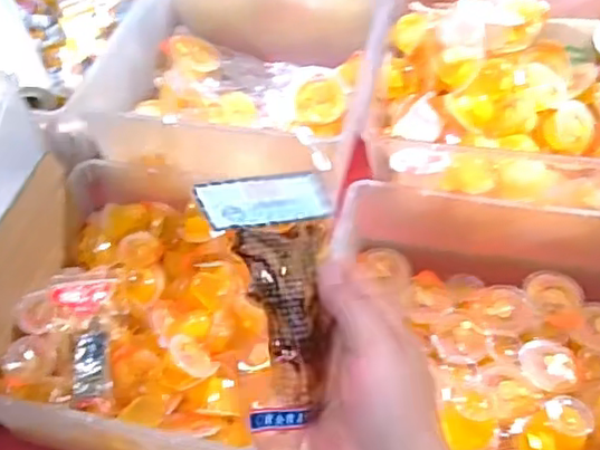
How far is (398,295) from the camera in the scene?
72.8 centimetres

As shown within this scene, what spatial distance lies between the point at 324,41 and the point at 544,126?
1.015ft

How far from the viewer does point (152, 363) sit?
2.155 feet

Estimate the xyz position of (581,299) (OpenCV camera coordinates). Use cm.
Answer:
(27.8, 7.4, 72.6)

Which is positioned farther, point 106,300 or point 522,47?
point 522,47

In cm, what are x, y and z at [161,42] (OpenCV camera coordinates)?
(-18.1, -23.7, 91.2)

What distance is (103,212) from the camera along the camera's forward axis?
779mm

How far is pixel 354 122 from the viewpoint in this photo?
718mm

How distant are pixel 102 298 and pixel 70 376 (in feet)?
0.277

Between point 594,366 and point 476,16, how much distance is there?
0.389 metres

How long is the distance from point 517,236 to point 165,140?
14.37 inches

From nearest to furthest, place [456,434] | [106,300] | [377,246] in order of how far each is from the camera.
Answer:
[456,434] → [106,300] → [377,246]

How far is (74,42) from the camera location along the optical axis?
34.22 inches

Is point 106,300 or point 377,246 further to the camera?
point 377,246

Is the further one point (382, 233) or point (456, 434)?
point (382, 233)

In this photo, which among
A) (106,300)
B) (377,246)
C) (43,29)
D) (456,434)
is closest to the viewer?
(456,434)

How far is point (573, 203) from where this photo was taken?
0.724m

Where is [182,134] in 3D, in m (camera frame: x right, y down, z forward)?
(-0.117, -0.090, 0.699)

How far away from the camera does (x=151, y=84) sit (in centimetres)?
89.4

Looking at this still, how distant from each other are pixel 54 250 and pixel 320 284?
480 millimetres

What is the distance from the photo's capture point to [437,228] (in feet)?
2.437

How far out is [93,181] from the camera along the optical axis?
774 mm

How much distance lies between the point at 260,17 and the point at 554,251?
47.0cm
